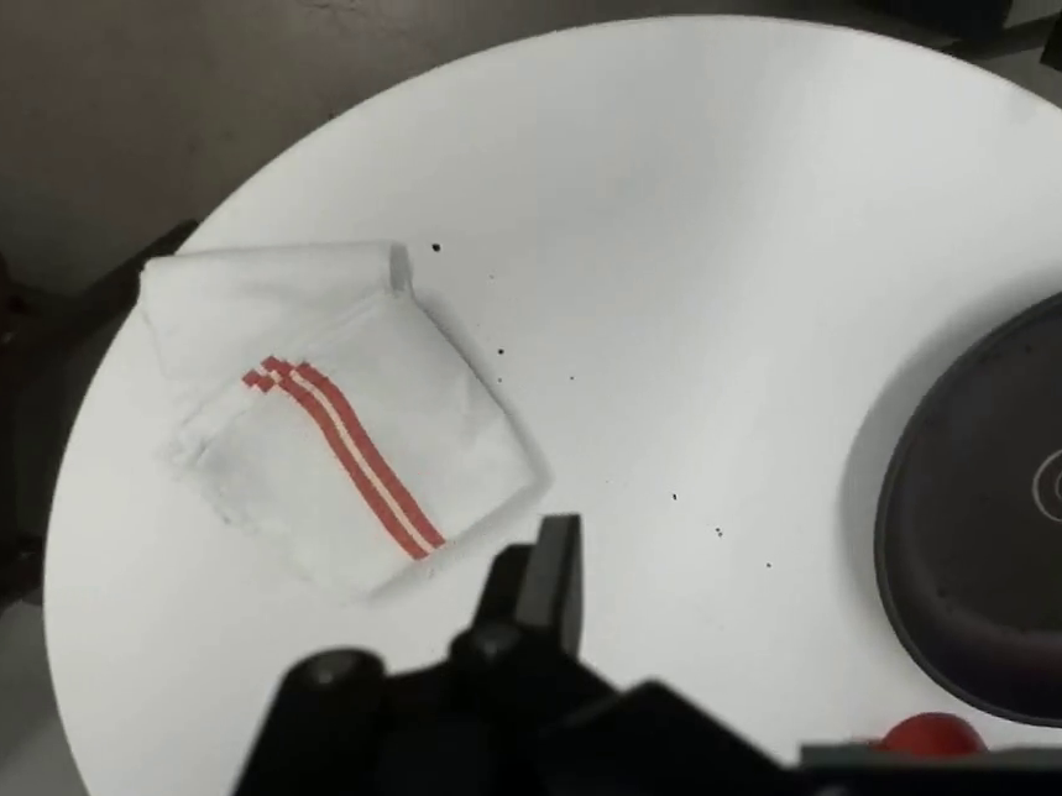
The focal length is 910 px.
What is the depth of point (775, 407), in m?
0.587
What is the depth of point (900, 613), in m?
0.597
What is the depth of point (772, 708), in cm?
66.8
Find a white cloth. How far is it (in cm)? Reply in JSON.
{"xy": [344, 446], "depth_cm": 55.4}
